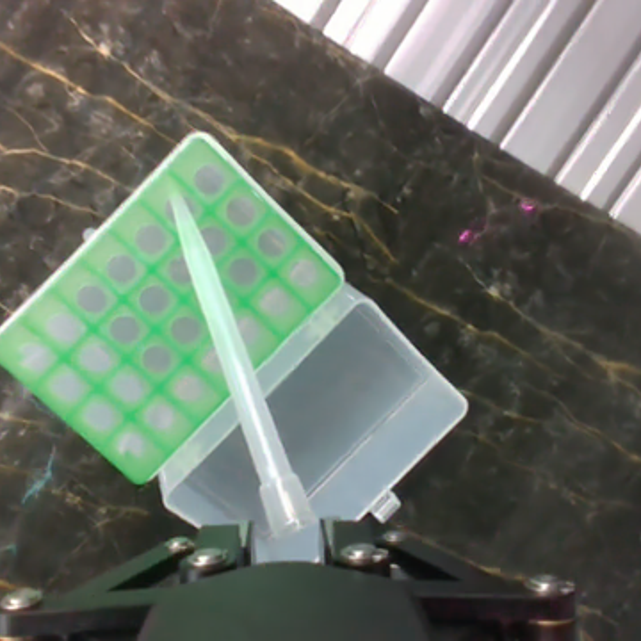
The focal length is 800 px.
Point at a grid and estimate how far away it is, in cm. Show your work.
Pixel: (102, 344)
Opposite edges: (61, 416), (272, 202)
Apparent size = sqrt((272 - 61)^2 + (416 - 202)^2) = 301 px
Physical size ≈ 12.3 cm
Distance from the camera = focal length * physical size / apparent size = 800 * 12.3 / 301 = 32.7 cm
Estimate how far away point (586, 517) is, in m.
0.498
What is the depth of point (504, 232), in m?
0.470
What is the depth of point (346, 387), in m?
0.470
